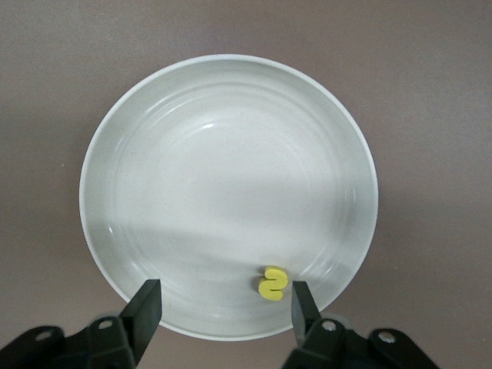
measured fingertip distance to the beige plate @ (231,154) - 93 millimeters.
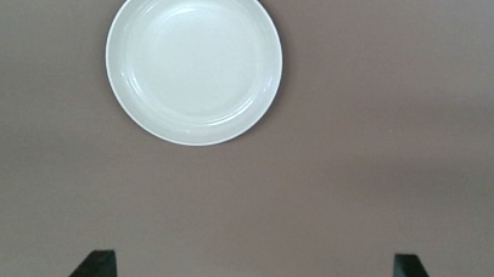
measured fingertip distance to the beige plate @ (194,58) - 414 millimeters.
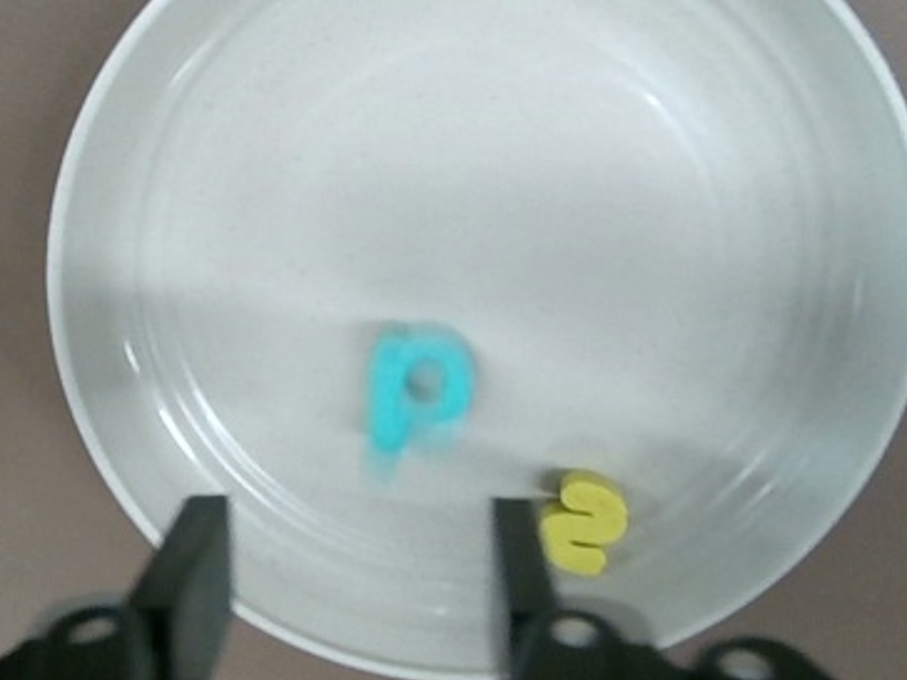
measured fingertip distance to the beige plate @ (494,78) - 110 millimeters.
